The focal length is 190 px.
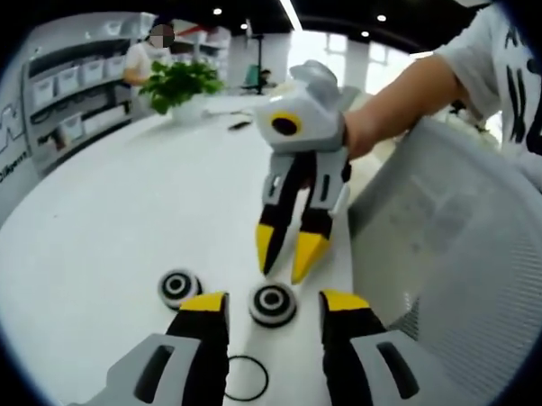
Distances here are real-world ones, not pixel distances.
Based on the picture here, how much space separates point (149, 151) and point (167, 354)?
1.868 feet

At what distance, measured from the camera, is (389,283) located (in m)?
0.186

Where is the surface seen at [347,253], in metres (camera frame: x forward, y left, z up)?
(0.212, -0.092, -0.060)

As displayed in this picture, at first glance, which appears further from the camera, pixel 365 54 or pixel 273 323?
pixel 365 54

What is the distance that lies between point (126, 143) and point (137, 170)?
1.158ft

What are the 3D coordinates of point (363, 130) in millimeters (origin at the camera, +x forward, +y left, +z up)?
(200, -111, 88)

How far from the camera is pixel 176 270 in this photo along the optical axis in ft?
0.539

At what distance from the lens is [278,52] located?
3.552 m

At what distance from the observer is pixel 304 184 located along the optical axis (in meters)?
0.214

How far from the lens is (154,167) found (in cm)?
38.3

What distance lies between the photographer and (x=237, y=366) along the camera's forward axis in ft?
0.364

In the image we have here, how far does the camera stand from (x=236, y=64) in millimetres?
3622

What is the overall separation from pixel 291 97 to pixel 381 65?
16.961 ft

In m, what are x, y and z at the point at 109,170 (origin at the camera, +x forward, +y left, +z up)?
(0.387, 0.448, 0.091)

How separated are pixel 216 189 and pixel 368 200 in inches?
9.64

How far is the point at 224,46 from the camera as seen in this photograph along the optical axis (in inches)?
119.36

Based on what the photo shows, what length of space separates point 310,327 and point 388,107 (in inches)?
10.52

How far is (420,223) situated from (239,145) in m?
0.436

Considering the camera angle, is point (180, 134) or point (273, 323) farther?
point (180, 134)

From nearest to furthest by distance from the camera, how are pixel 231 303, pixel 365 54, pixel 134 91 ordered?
pixel 231 303, pixel 134 91, pixel 365 54

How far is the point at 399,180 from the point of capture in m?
0.224

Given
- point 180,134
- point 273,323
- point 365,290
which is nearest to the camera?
point 273,323
